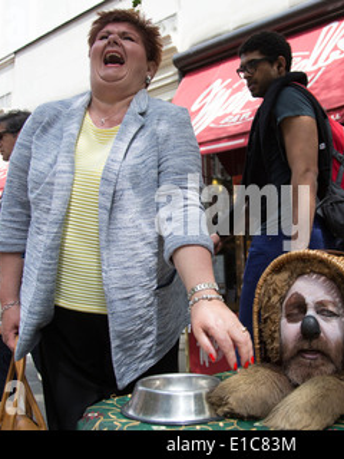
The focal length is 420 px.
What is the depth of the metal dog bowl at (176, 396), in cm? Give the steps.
Endpoints: (122, 413), (215, 414)
True size ≈ 22.6 cm
Size in the image = √((215 − 122)² + (414 − 413)²) = 93 px
Distance from the camera = focal length × true size ÷ size in the image = 420 × 22.6 ÷ 93 = 102.1 cm
